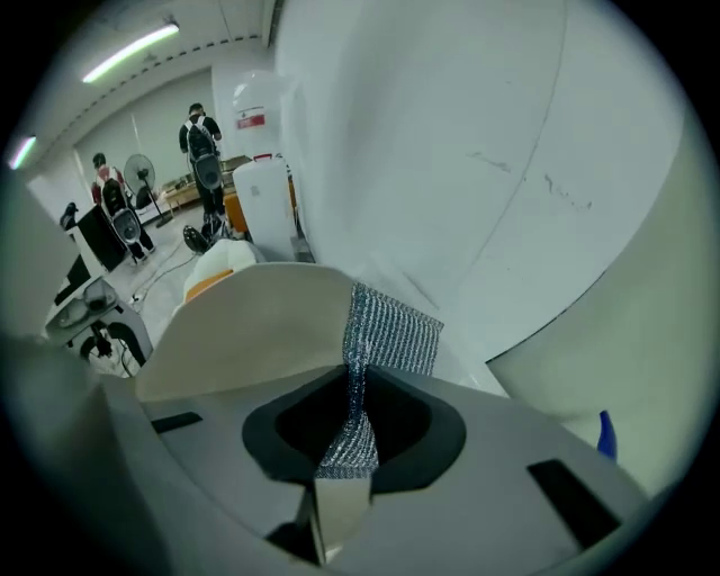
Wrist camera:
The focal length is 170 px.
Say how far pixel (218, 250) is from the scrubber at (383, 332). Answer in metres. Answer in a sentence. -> distance from pixel (218, 250) to the scrubber at (383, 332) is roughly 1.27 metres
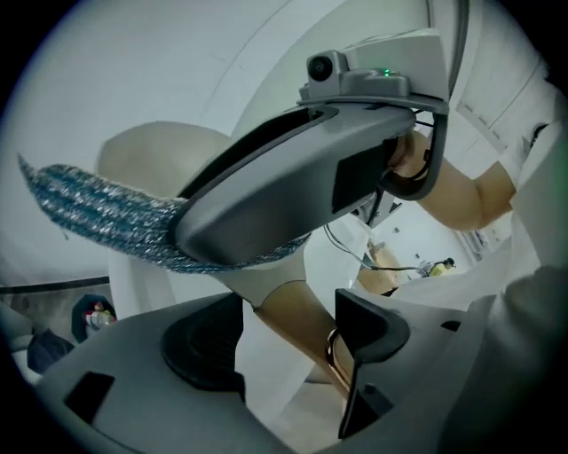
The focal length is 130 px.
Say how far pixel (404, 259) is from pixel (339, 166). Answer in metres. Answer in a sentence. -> distance from pixel (404, 259) to pixel (339, 166) is roughly 4.28 metres
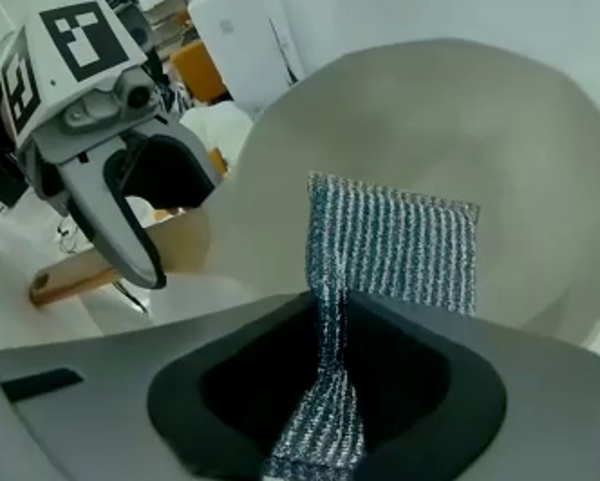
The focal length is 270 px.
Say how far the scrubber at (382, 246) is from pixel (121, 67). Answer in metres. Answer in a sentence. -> distance from the scrubber at (382, 246) to pixel (121, 67) is roughly 0.20 metres
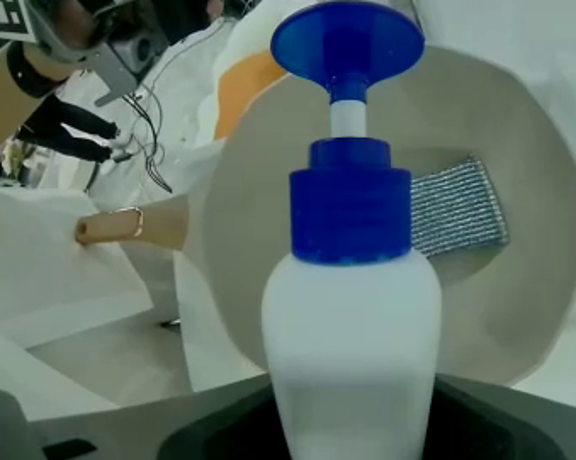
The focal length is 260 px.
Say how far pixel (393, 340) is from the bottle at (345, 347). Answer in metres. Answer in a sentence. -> distance from pixel (393, 340) to the bottle at (345, 347) is roughly 0.01 metres
